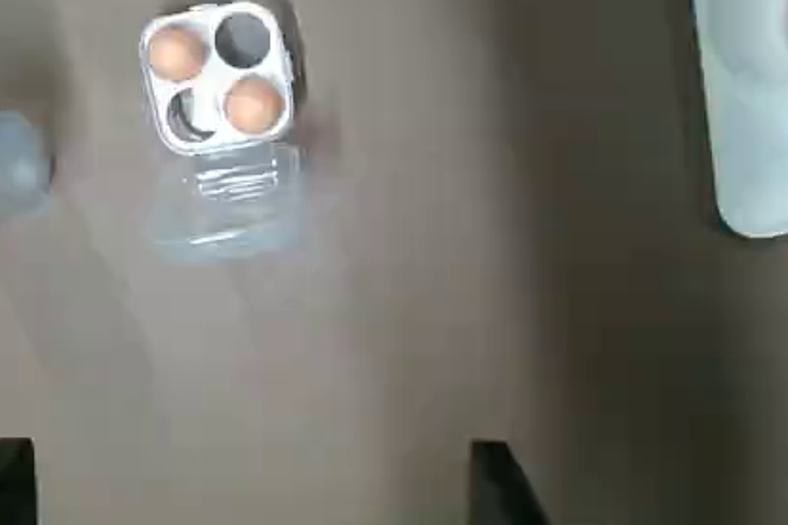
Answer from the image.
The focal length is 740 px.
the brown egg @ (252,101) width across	4.2 cm.
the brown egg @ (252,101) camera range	52.8 cm.
